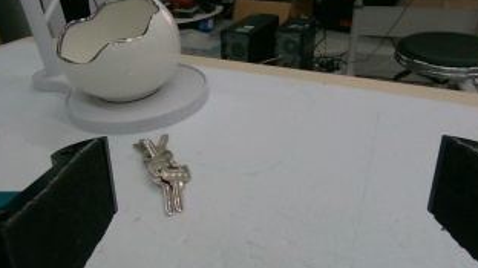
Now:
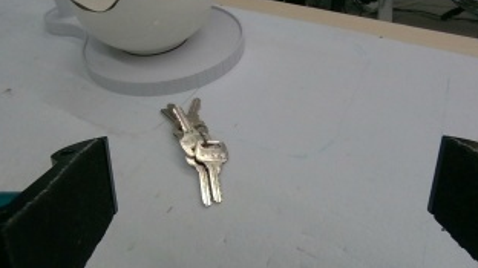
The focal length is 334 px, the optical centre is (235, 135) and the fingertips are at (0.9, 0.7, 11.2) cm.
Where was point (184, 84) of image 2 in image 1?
[155, 124]
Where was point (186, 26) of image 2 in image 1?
[157, 77]
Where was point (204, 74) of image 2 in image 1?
[172, 114]
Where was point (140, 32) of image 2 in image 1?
[116, 80]
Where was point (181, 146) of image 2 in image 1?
[149, 169]
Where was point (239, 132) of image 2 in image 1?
[201, 158]
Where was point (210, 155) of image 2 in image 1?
[174, 175]
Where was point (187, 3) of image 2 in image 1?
[157, 57]
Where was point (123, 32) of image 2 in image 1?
[102, 81]
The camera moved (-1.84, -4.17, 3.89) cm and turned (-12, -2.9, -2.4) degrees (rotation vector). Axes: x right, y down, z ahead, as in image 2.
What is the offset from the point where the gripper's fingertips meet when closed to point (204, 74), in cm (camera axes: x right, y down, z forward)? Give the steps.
Match in image 1: (172, 114)
Lens distortion: small
Corrected for the turn = (172, 114) rotated by (12, 2.9, 2.4) degrees = (190, 40)
Disparity in y = 40 - 74 = -34 px
Pixels from centre = 40 - 135 = -95 px
Depth = (focal length × move down - pixels from centre × move ahead) / disparity = (334 × (-4.17) - (-95) × 3.89) / (-34) = (-1392.78 - (-369.55)) / (-34) = -1023.23 / (-34) = 30.1 cm
Right of the camera = (x - centre x) × depth / focal length = (204 - 235) × 30.1 / 334 = -2.8 cm
Down from the camera = (y - centre y) × depth / focal length = (74 - 135) × 30.1 / 334 = -5.5 cm
From the fingertips = (right, down, depth) - fingertips = (-2.8, -5.5, 30.1) - (0.9, 0.7, 11.2) = (-3.7, -6.2, 18.9) cm
Is that point where the fingertips would close? no
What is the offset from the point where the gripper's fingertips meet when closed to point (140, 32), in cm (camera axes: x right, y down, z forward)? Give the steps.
Match in image 1: (116, 80)
Lens distortion: small
Corrected for the turn = (116, 80) rotated by (12, 2.9, 2.4) degrees = (132, 1)
Disparity in y = 1 - 32 = -31 px
Pixels from centre = 1 - 135 = -134 px
Depth = (focal length × move down - pixels from centre × move ahead) / disparity = (334 × (-4.17) - (-134) × 3.89) / (-31) = (-1392.78 - (-521.26)) / (-31) = -871.52 / (-31) = 28.1 cm
Right of the camera = (x - centre x) × depth / focal length = (140 - 235) × 28.1 / 334 = -8.0 cm
Down from the camera = (y - centre y) × depth / focal length = (32 - 135) × 28.1 / 334 = -8.7 cm
From the fingertips = (right, down, depth) - fingertips = (-8.0, -8.7, 28.1) - (0.9, 0.7, 11.2) = (-8.9, -9.4, 16.9) cm
Is that point where the fingertips would close? no
